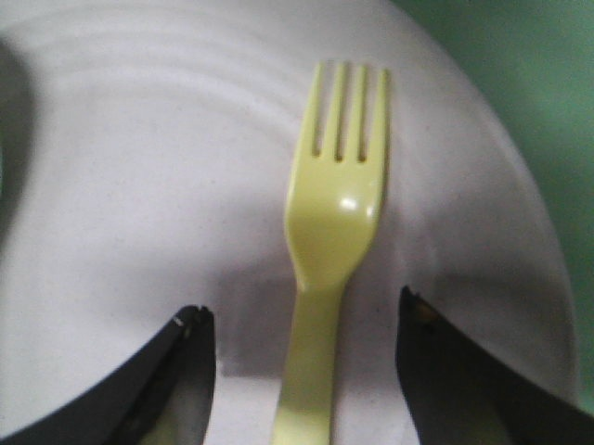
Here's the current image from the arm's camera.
Query: What depth would a depth sensor at the camera report for the surface at (109, 67)? Measure in inches.
Result: 5.1 inches.
Query: Depth of the surface at (45, 206) from the viewer? Measure in inches.
Result: 5.4 inches.
Query: please estimate depth for the surface at (533, 167)
Measure in inches.
Result: 4.9 inches.
Query: In this picture, how far from the camera is the surface at (74, 255)? Measure in inches.
Result: 5.5 inches.
Query: I need the actual distance from the surface at (548, 387) to the surface at (325, 342), not the on-screen one. Measure in inches.
Result: 2.2 inches.
Query: Distance from camera: which is greater, the surface at (548, 387) or the surface at (580, 392)?
Result: The surface at (580, 392).
